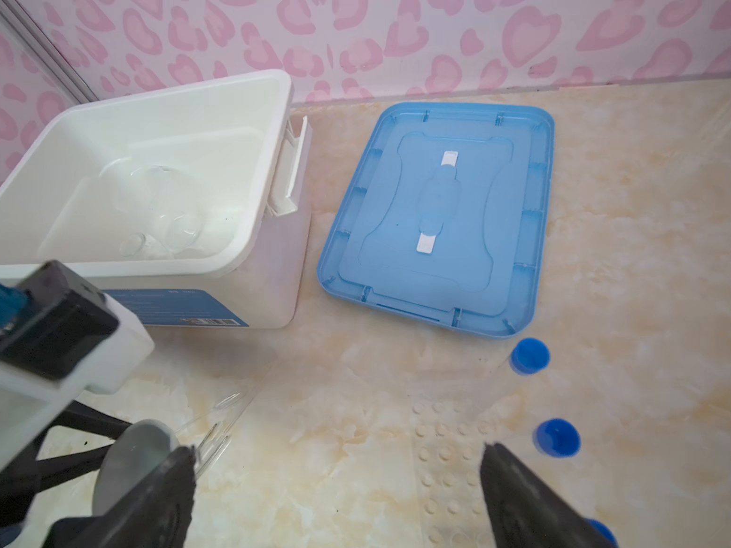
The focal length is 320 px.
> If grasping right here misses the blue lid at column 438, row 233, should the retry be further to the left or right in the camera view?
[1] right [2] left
[1] right
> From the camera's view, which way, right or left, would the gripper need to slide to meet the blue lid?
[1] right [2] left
[1] right
